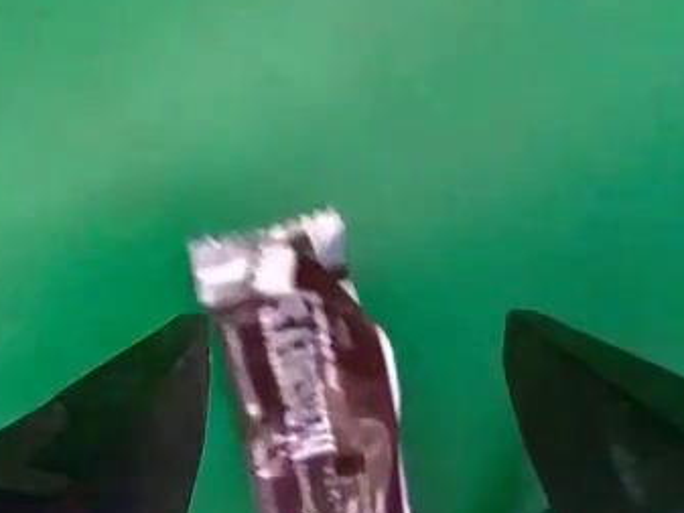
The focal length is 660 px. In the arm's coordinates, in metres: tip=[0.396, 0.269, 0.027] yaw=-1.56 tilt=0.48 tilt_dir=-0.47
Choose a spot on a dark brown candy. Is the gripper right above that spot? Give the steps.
Dark brown candy: pixel (311, 392)
Spot straight below the gripper: (337, 330)
Error right in the image ≈ -0.005 m
Error up in the image ≈ -0.011 m
Image right, in the arm's axes = (cos(yaw), sin(yaw)) = (cos(-1.56), sin(-1.56)) = (0.011, -1.000)
Image up, in the arm's axes = (-sin(yaw), cos(yaw)) = (1.000, 0.011)
Move = error right · image right + error up · image up = -0.005 · (0.011, -1.000) + (-0.011) · (1.000, 0.011) = (-0.011, 0.005) m
Goal = tip + move = (0.396, 0.269) + (-0.011, 0.005) = (0.385, 0.274) m
Distance to move = √((-0.011)² + 0.005²) = 0.012 m
Lined up (within 0.02 m)? 0.012 < 0.02, so yes
